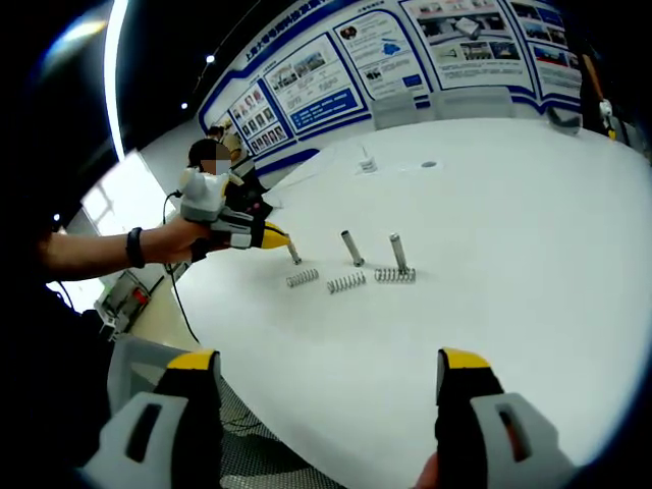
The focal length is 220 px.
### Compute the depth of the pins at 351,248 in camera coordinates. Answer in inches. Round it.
11 in.

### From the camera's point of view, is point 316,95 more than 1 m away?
Yes.

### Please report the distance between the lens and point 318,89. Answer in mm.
1956 mm.

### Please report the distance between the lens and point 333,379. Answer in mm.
193 mm.

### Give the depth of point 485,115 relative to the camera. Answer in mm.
626 mm.

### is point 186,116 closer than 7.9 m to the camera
Yes.

